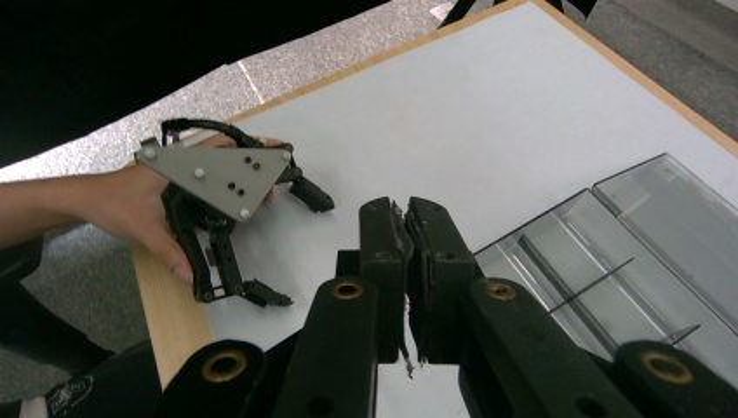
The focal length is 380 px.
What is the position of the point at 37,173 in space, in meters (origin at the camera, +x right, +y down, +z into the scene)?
(-1.098, -0.122, 1.246)

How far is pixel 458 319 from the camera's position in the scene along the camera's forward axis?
0.258 feet

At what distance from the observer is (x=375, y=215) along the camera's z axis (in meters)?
0.100

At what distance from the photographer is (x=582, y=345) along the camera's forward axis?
0.291m

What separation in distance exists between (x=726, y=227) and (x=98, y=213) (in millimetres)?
523

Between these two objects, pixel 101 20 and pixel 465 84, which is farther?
pixel 101 20

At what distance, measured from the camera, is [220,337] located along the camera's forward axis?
31.5 centimetres

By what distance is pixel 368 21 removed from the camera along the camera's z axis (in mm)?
1513

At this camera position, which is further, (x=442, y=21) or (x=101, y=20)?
(x=442, y=21)

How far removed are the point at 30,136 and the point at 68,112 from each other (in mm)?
122

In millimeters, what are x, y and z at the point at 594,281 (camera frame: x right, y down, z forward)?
(188, 59, 311)

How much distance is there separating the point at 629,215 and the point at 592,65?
192 mm

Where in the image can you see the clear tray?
(610, 253)

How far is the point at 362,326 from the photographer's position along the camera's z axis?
0.204ft

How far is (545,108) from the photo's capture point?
0.405 metres

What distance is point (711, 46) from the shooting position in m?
1.291

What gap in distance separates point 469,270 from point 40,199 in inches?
13.61

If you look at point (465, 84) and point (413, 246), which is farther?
point (465, 84)
